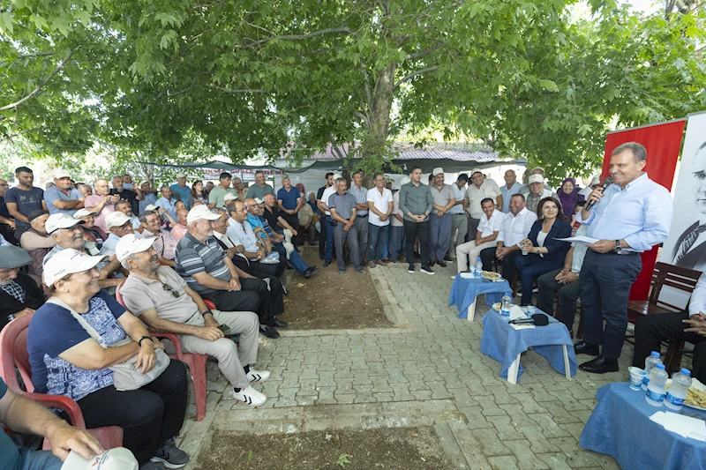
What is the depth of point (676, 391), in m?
2.16
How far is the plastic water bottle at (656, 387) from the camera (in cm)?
225.2
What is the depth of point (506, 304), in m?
3.85
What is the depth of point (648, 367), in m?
2.60
